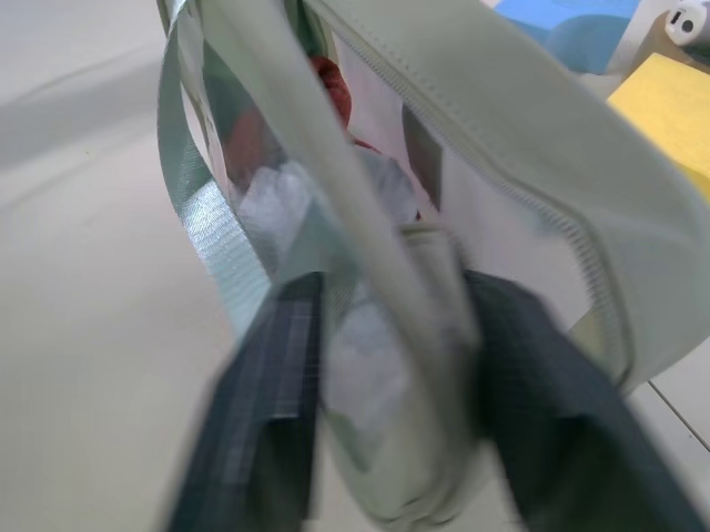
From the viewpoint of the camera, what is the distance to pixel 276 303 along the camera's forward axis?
0.074 metres

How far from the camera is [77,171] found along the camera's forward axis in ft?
1.008

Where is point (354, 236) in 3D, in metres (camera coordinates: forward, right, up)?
(0.079, 0.001, 0.005)

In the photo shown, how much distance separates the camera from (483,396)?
0.073 meters

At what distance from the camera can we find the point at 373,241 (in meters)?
0.078

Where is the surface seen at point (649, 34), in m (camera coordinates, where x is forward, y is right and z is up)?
(0.320, 0.222, 0.171)

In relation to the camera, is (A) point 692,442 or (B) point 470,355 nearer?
(B) point 470,355

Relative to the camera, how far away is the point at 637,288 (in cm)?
8.2

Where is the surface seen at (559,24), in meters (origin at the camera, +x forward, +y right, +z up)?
(0.346, 0.169, 0.192)

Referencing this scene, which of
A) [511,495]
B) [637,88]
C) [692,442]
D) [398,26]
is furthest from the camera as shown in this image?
[637,88]

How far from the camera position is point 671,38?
0.310 m

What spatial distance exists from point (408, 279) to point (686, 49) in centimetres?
36.2

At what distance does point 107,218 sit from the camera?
0.284 m

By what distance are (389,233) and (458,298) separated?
0.66 inches

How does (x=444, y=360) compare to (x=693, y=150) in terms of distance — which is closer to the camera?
(x=444, y=360)

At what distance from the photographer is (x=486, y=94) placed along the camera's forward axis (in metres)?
0.098

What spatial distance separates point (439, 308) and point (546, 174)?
0.040 m

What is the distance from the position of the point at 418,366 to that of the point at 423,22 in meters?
0.080

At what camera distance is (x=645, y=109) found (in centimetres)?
28.0

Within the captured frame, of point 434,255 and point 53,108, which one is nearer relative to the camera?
point 434,255

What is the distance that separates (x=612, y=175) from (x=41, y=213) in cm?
32.4

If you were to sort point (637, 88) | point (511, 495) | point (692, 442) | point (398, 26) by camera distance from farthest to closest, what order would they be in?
point (637, 88)
point (692, 442)
point (398, 26)
point (511, 495)

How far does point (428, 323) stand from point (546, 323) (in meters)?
0.018
